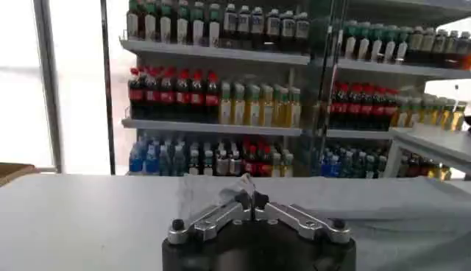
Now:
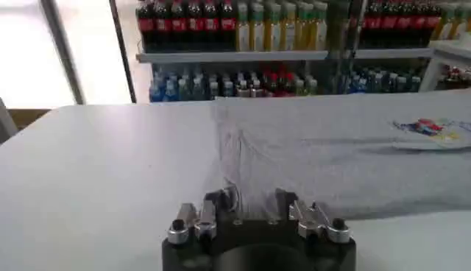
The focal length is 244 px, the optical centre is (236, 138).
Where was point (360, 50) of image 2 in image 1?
[330, 130]
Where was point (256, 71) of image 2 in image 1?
[236, 142]
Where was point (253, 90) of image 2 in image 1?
[232, 160]
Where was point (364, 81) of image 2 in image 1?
[337, 157]
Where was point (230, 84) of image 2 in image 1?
[210, 153]
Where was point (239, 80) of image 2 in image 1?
[219, 150]
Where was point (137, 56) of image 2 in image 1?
[123, 121]
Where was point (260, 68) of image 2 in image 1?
[240, 139]
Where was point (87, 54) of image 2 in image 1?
[75, 113]
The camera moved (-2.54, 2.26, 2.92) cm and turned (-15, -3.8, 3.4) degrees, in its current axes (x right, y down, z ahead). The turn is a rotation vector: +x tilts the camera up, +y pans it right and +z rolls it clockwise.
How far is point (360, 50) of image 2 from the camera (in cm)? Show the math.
Match in image 1: (330, 130)
Lens distortion: small
Corrected for the turn = (330, 130) rotated by (15, 3.8, -3.4) degrees = (352, 56)
Parallax in x = 352 - 360 = -8 px, too small to triangulate
Depth by eye ≈ 114.3 cm
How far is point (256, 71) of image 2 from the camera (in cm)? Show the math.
Match in image 1: (236, 142)
Lens distortion: small
Corrected for the turn = (236, 142) rotated by (15, 3.8, -3.4) degrees = (251, 76)
Parallax in x = 251 - 256 = -5 px, too small to triangulate
Depth by eye ≈ 135.8 cm
